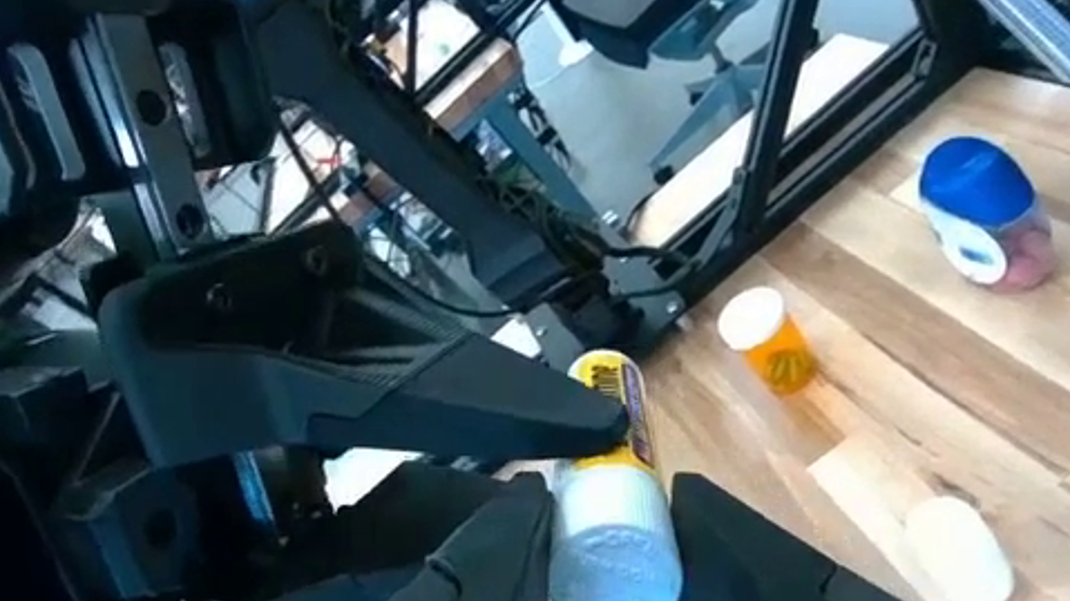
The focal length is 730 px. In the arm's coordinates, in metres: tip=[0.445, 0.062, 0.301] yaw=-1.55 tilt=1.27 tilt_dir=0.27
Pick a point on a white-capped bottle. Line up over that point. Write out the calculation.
White-capped bottle: pixel (615, 561)
Spot straight below the gripper: below the picture
Gap right in the picture ~ 0.001 m
Gap up in the picture ~ -0.012 m, after correcting for the viewing angle (in raw pixels, the point is above the landing spot)
Picture right, in the arm's axes = (cos(yaw), sin(yaw)) = (cos(-1.55), sin(-1.55)) = (0.021, -1.000)
Picture up, in the arm's axes = (-sin(yaw), cos(yaw)) = (1.000, 0.021)
Move = gap right * picture right + gap up * picture up = 0.001 * (0.021, -1.000) + (-0.012) * (1.000, 0.021) = (-0.012, -0.001) m
Target = tip + move = (0.445, 0.062) + (-0.012, -0.001) = (0.433, 0.061) m
Length of the move = sqrt((-0.012)**2 + (-0.001)**2) = 0.012 m
Lined up before moving (within 0.02 m)? 0.012 < 0.02, so yes
